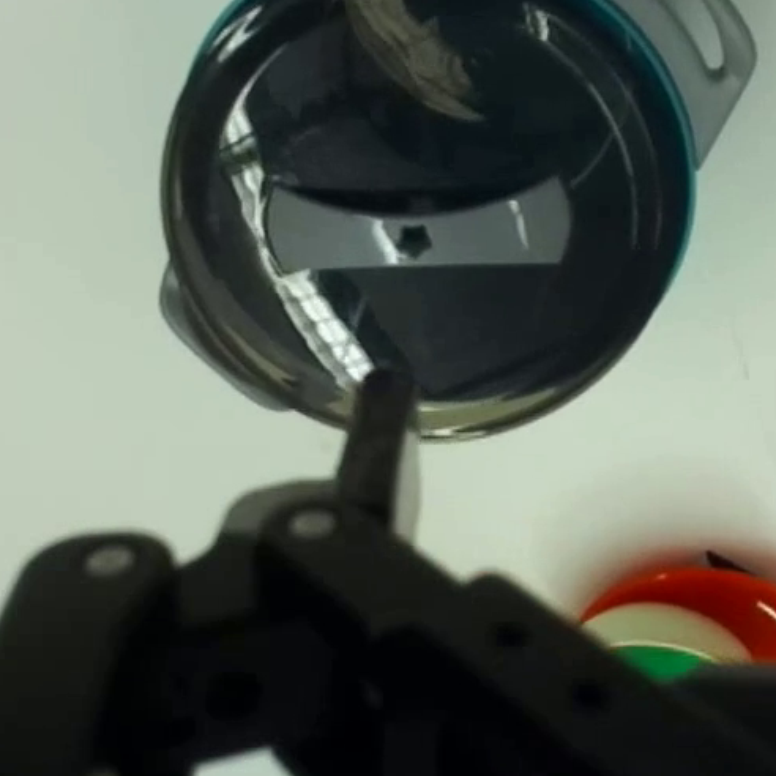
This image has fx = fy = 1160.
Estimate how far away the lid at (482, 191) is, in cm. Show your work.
True size ≈ 11.2 cm
Opposite edges: (168, 152), (689, 217)
Size in the image = √((689 - 168)² + (217 - 152)²) = 525 px
Distance = focal length · true size / size in the image = 1160 · 11.2 / 525 = 24.7 cm
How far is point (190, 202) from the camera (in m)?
0.250
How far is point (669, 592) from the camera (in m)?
0.392
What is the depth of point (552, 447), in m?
0.387
